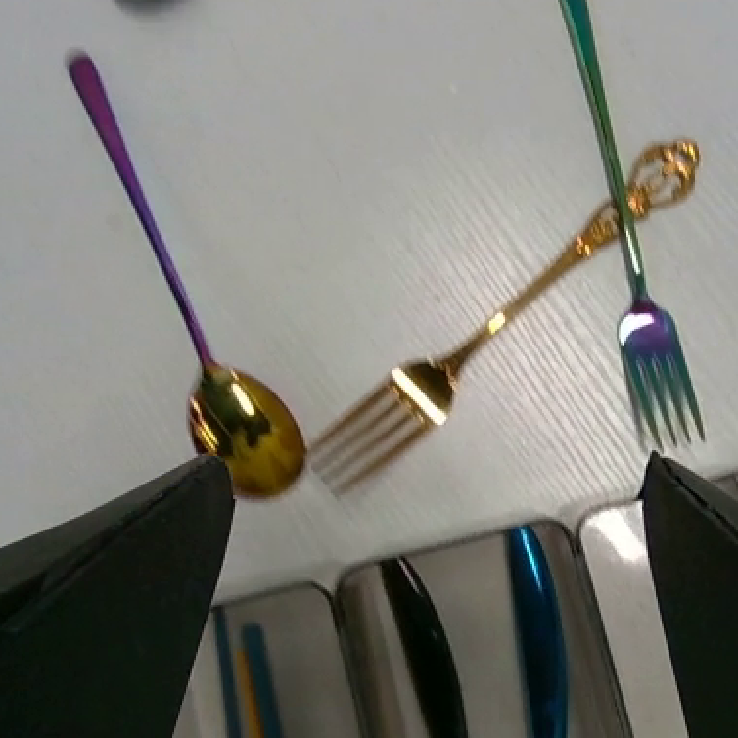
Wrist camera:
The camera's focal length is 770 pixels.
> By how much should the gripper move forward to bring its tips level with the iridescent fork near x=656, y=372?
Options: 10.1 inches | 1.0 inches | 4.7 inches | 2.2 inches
4.7 inches
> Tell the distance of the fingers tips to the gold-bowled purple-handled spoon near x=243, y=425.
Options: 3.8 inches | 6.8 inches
6.8 inches
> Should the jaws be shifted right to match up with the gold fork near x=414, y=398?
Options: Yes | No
No
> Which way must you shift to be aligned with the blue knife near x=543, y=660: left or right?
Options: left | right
right
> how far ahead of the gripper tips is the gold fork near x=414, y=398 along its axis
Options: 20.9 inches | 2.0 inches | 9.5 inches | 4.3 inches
4.3 inches
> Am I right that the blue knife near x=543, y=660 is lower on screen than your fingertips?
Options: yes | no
yes
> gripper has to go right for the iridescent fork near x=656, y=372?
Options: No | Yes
Yes
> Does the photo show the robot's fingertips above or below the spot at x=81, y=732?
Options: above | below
above
